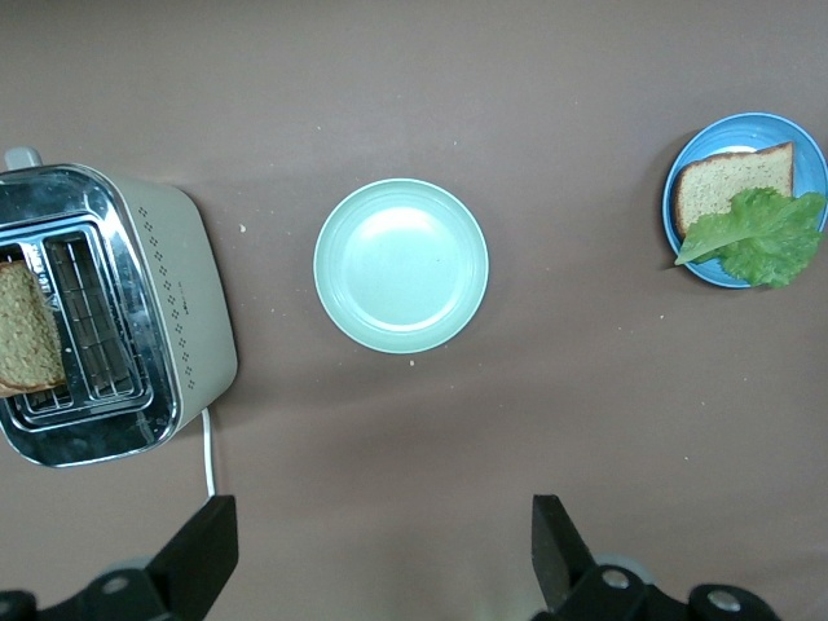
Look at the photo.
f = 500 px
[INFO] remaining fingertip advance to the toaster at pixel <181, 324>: 294 mm.
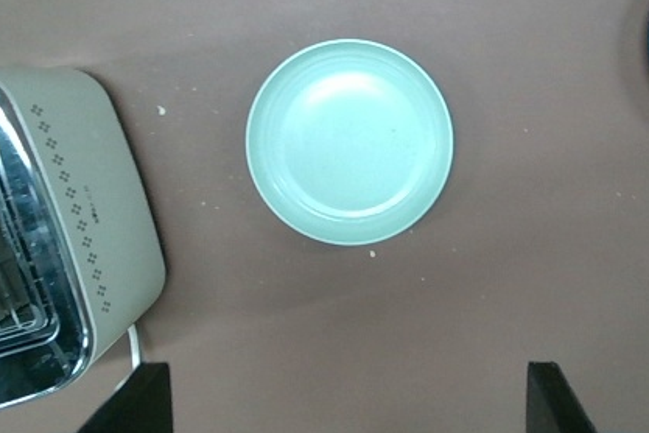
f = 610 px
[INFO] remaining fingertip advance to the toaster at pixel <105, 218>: 332 mm.
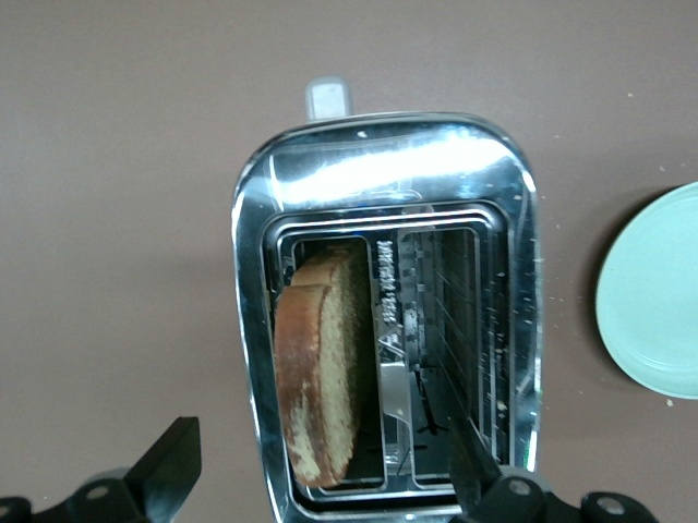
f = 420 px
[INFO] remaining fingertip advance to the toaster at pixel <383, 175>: 38 mm.
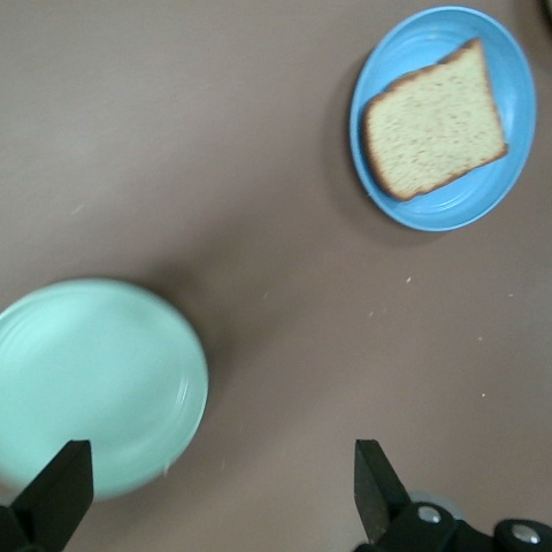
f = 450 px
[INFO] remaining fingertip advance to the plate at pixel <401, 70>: 273 mm.
